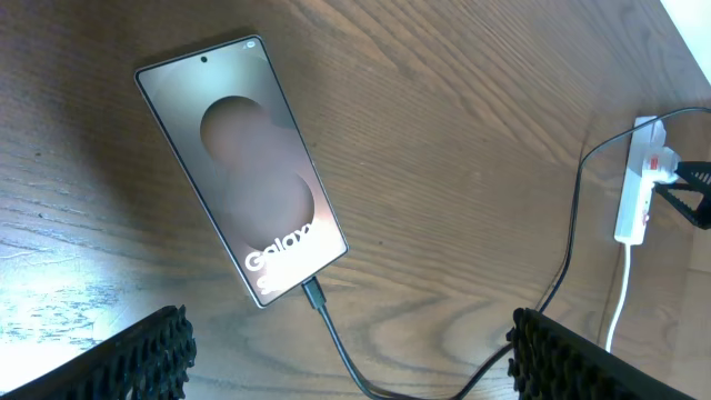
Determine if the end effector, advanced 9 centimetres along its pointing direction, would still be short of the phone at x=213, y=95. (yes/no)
Yes

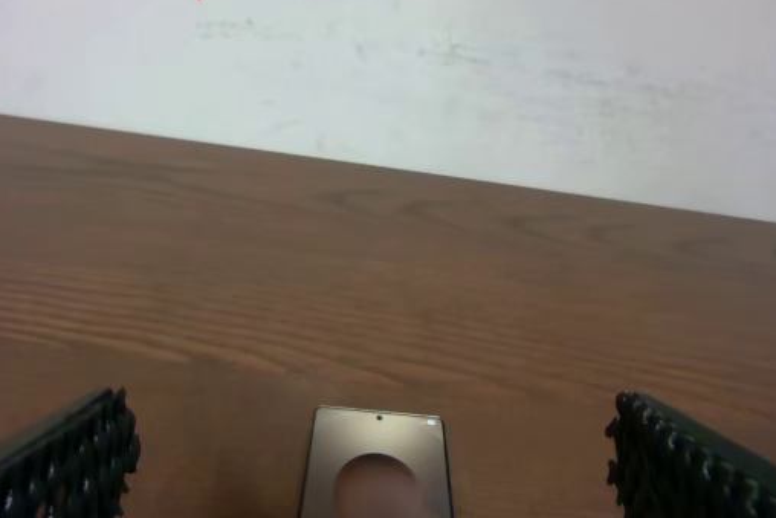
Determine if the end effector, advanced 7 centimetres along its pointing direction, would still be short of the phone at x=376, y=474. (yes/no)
Yes

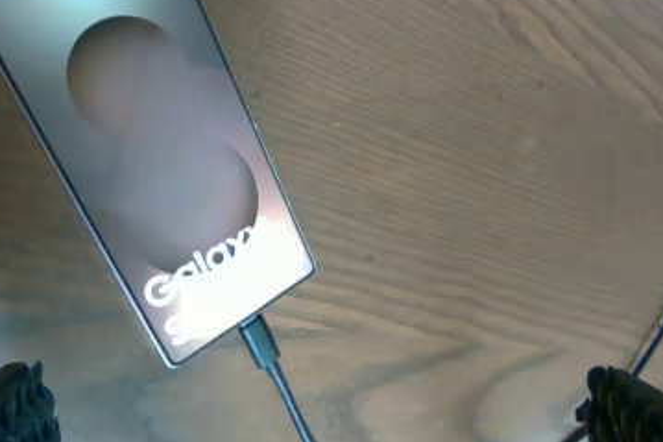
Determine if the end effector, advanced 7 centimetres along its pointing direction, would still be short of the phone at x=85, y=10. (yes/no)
Yes

